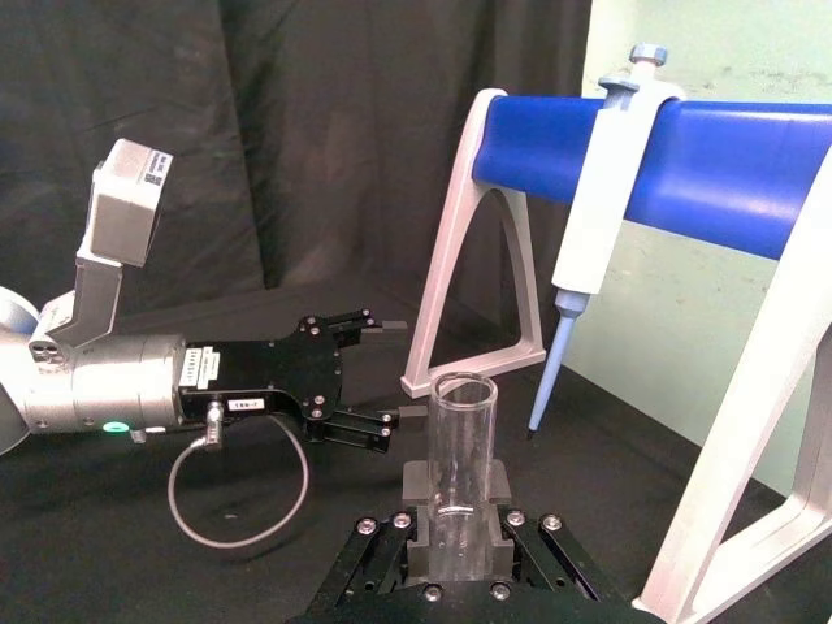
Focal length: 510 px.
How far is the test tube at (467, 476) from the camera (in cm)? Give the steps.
Actual size: about 1.6 cm
Endpoints: (429, 475), (489, 477)
Apparent size = sqrt((489 - 429)^2 + (477 - 475)^2) = 60 px
Depth = focal length * actual size / apparent size = 510 * 1.6 / 60 = 13.6 cm
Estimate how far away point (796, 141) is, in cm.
23.0
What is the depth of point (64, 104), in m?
0.576
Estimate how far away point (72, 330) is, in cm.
26.3
